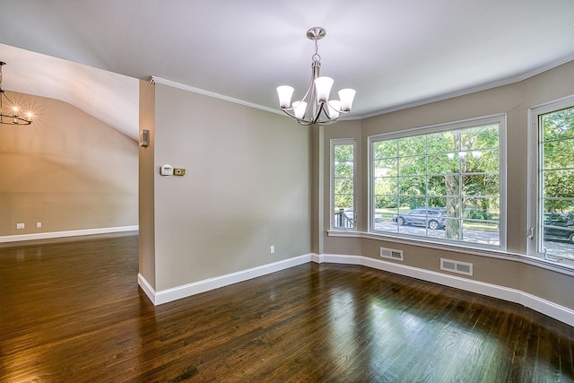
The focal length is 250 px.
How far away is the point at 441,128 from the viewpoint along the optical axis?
3.63 meters

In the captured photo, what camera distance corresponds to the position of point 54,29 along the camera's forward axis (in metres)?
2.09

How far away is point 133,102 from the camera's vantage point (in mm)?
4766

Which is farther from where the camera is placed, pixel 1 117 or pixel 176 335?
pixel 1 117

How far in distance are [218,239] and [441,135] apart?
3503mm

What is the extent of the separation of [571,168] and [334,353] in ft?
9.91

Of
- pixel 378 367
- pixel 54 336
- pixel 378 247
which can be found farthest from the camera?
pixel 378 247

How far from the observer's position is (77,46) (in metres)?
2.34

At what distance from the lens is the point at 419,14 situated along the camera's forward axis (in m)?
1.87

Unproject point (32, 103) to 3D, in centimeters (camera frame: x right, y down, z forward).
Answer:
(-628, -217, 627)

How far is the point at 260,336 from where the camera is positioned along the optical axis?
2322 millimetres

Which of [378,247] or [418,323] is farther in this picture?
[378,247]

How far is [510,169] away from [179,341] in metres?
4.04

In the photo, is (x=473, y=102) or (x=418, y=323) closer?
(x=418, y=323)

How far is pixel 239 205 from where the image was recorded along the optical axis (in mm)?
3707

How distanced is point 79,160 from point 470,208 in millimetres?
8900

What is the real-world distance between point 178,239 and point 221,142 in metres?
1.40

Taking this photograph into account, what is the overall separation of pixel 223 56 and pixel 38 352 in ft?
9.93

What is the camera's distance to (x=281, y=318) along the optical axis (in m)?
2.64

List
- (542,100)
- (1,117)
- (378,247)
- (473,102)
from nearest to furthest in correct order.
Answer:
(542,100)
(473,102)
(378,247)
(1,117)

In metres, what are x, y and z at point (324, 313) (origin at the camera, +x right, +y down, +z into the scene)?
(0.40, 1.32, 2.74)

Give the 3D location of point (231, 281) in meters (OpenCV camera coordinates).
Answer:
(-0.78, 1.27, 3.60)

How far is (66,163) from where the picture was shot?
22.0 feet
